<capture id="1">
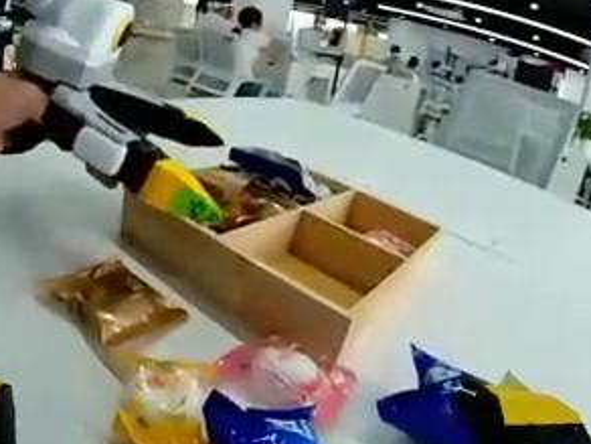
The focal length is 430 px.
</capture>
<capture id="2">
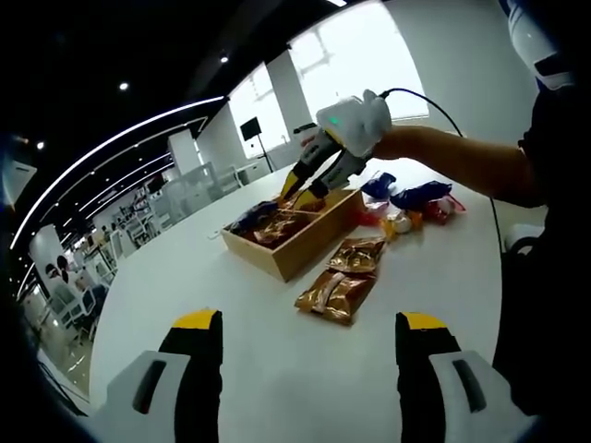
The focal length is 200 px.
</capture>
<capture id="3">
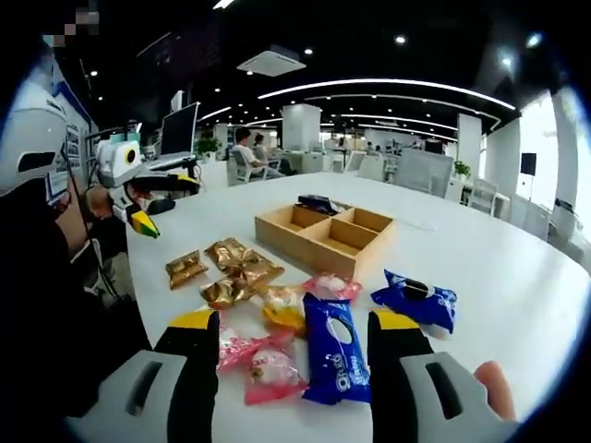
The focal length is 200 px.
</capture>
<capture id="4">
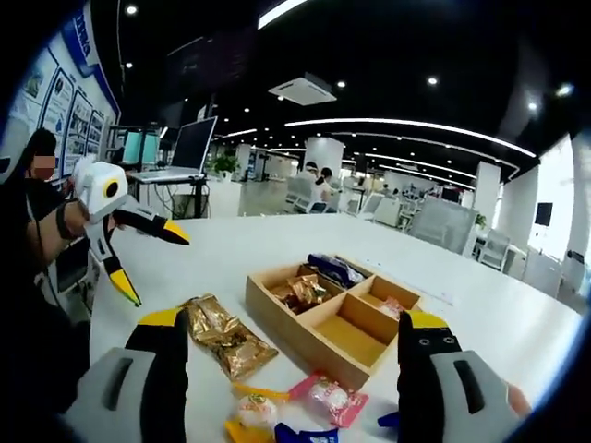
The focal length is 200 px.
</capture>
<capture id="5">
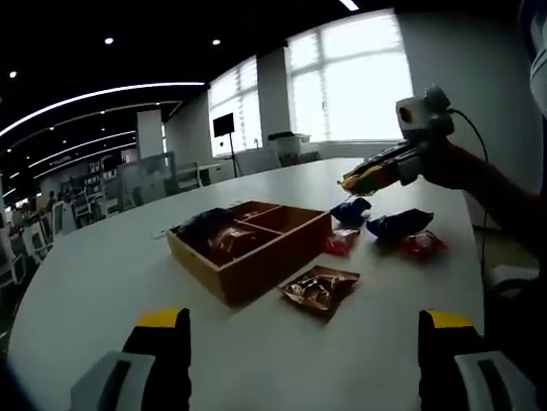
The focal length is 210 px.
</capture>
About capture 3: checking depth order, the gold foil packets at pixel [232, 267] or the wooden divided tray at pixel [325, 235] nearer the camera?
the gold foil packets

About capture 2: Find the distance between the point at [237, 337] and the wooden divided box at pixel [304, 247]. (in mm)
~143 mm

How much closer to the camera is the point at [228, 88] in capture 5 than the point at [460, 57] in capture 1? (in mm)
1170 mm

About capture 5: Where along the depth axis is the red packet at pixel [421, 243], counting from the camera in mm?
~230 mm

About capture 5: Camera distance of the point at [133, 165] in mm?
~1147 mm

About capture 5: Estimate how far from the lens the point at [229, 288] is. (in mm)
~205 mm

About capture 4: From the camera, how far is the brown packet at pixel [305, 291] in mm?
~259 mm

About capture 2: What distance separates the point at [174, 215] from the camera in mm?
~1125 mm

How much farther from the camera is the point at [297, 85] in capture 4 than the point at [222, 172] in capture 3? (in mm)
585 mm

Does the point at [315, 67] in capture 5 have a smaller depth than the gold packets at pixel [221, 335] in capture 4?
no

